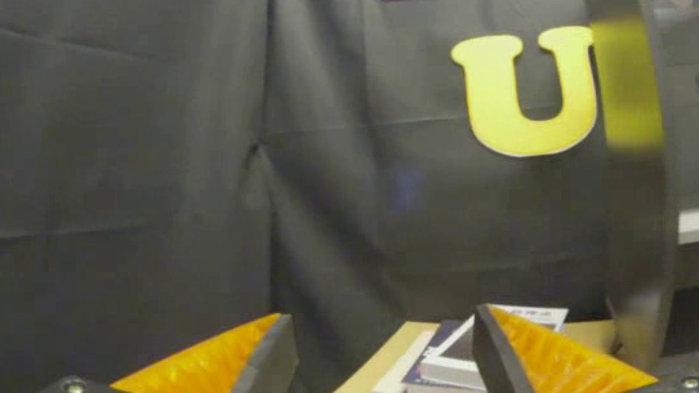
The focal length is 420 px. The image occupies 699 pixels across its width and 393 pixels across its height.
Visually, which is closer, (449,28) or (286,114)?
(449,28)

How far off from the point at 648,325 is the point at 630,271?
0.442 ft

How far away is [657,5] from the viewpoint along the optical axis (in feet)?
1.732

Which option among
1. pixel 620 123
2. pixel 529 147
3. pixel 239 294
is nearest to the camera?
pixel 620 123

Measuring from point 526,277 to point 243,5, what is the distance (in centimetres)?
113.7

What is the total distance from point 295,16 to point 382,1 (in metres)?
0.255

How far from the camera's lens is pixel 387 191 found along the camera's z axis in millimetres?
1043

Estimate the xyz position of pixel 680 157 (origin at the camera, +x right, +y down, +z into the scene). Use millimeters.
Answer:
(580, -45, 556)

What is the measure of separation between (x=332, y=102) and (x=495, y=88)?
42.4 centimetres

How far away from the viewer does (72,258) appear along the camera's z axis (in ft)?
2.081

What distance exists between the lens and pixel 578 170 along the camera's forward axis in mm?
855

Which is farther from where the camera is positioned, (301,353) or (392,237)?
(301,353)

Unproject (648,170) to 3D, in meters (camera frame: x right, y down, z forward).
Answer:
(0.361, -0.018, 0.408)

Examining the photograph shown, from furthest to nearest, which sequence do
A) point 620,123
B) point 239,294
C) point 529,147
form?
point 239,294 > point 529,147 > point 620,123

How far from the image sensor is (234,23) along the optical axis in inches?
39.91

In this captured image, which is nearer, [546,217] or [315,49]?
[546,217]

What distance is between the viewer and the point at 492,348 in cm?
12.5

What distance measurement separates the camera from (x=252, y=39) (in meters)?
1.076

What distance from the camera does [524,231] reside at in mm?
926

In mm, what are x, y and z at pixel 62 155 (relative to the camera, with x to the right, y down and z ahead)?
(-528, -55, 622)

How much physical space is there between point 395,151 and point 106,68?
0.711 meters

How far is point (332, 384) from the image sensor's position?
1.208m

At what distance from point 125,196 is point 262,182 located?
43.0cm
